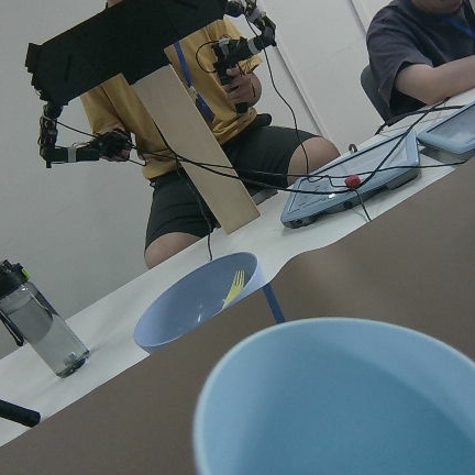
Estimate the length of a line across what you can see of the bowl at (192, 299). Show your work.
Real size ≈ 19.1 cm
Edges: (134, 335), (256, 261)
Size in pixels = √((256 - 134)² + (335 - 261)²) = 143 px
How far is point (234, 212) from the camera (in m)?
1.180
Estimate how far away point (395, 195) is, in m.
0.896
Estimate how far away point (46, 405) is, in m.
0.863
